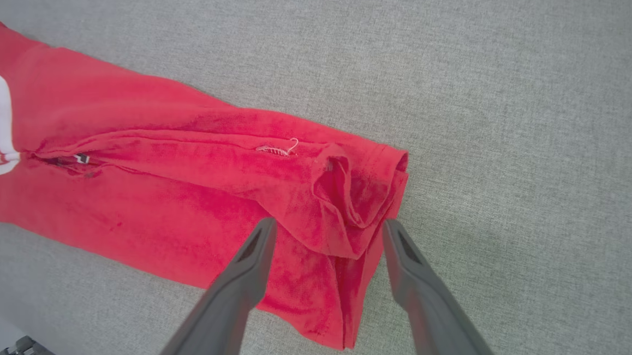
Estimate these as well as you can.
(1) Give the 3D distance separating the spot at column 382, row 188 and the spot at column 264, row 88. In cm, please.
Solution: About 11.8 cm apart.
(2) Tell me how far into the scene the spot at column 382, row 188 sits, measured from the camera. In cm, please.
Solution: Maybe 14.3 cm.
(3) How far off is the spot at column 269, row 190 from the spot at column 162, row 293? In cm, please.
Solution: Looks like 11.6 cm.
